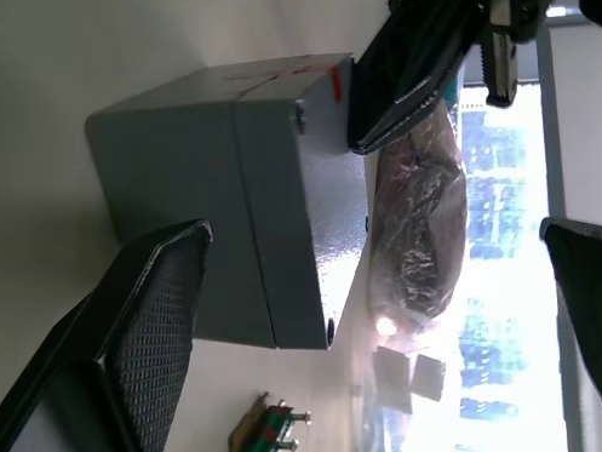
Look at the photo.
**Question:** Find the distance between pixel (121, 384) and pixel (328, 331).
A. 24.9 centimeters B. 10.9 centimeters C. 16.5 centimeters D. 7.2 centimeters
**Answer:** D

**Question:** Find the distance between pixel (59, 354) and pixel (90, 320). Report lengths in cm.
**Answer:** 0.6 centimeters

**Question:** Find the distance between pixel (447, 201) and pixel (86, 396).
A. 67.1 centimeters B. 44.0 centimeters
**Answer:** B

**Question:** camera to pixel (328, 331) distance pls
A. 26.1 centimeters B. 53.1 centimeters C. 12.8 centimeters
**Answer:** C

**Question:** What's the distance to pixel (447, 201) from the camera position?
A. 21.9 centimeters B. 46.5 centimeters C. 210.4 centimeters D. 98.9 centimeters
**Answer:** B

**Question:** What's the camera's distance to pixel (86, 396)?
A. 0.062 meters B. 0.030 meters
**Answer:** A

